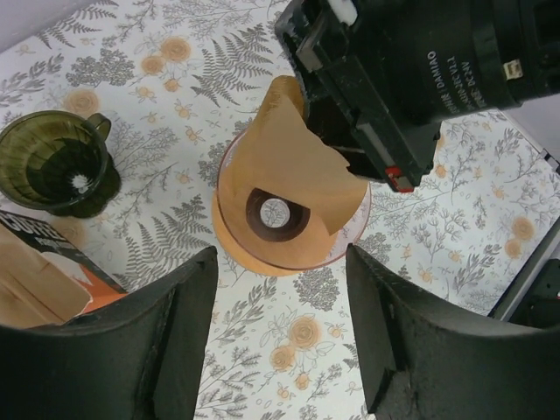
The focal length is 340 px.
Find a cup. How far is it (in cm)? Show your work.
Position in the image: (57, 166)
Endpoints: (60, 111), (60, 216)
Apparent size = 216 - 111 = 105 px
True size ≈ 12.0 cm
Depth = focal length · true size / apparent size = 340 · 12.0 / 105 = 38.9 cm
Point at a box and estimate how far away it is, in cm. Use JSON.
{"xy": [51, 283], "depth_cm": 28.7}
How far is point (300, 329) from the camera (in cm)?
43.7
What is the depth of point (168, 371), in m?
0.089
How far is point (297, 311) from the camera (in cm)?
44.1
